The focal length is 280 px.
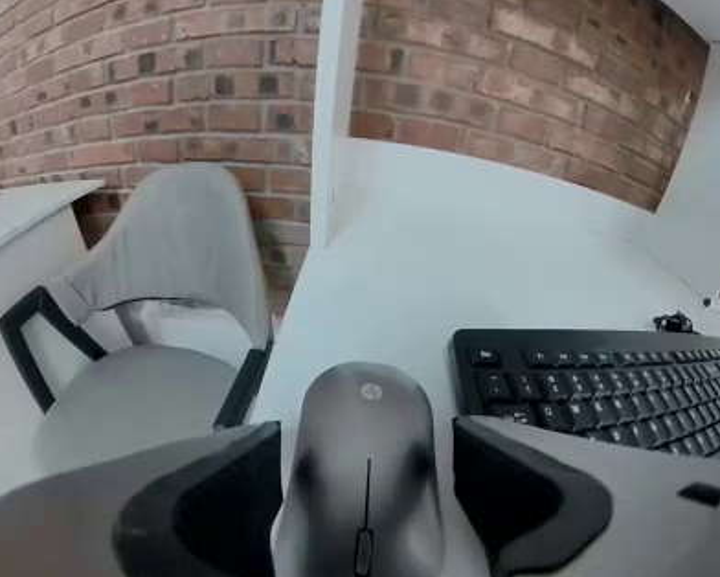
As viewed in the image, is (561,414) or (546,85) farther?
(546,85)

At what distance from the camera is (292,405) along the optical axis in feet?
0.456

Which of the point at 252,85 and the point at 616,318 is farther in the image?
the point at 252,85

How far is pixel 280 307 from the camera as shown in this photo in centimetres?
72.6

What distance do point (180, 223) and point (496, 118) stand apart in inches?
24.77

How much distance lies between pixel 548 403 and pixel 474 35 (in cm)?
55.6

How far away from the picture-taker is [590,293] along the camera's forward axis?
0.257 metres

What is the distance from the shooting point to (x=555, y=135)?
17.40 inches

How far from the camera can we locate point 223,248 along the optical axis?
46.7cm

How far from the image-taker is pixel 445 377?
0.526 feet

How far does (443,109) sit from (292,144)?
287mm

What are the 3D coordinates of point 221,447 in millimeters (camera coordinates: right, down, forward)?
(-37, 43, 65)

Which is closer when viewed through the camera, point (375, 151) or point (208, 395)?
point (375, 151)

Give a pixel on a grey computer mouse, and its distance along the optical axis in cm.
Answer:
(364, 491), 7.9 cm

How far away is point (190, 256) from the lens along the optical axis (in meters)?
0.498

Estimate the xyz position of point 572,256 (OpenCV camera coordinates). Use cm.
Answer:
(29.5, -4.5, 32.7)

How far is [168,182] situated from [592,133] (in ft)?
2.807

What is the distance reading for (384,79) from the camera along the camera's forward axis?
1.357 ft
